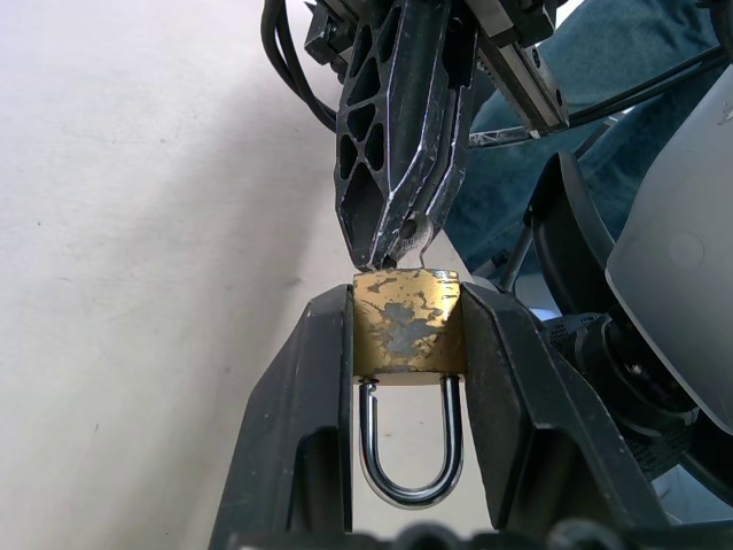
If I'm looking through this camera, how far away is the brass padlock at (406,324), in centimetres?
8.8cm
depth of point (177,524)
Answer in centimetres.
13.6cm
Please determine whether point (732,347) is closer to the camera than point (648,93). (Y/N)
Y
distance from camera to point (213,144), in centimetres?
25.1cm
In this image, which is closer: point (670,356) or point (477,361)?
point (477,361)
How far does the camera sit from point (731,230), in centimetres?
19.8cm
